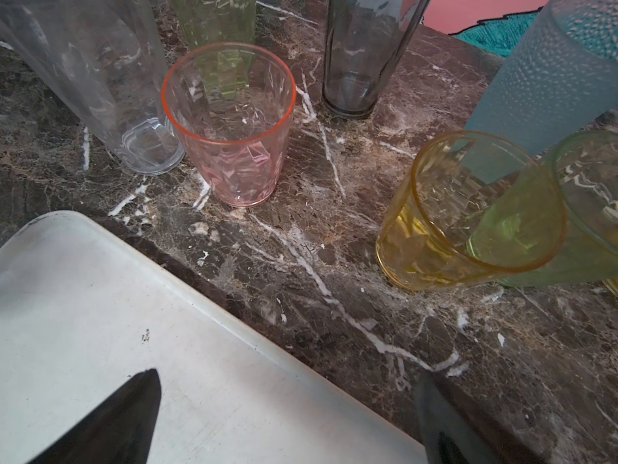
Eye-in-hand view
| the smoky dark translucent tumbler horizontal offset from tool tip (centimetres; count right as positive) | 6.9 |
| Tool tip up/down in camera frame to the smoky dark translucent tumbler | up |
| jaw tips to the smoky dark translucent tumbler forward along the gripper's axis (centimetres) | 18.7 |
